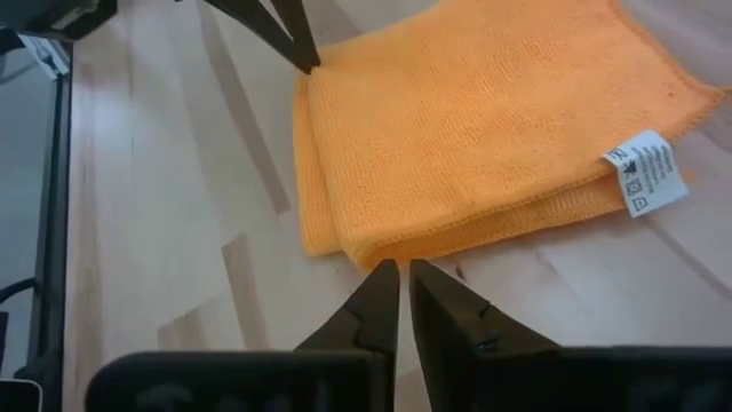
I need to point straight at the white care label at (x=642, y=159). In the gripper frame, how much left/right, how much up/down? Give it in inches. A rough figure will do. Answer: right 3 in, up 1 in
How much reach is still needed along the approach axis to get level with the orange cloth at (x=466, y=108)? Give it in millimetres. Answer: 82 mm
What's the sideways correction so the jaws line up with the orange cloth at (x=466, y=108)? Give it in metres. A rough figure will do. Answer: right 0.04 m
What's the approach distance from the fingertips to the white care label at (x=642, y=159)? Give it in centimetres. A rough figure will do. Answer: 3 cm
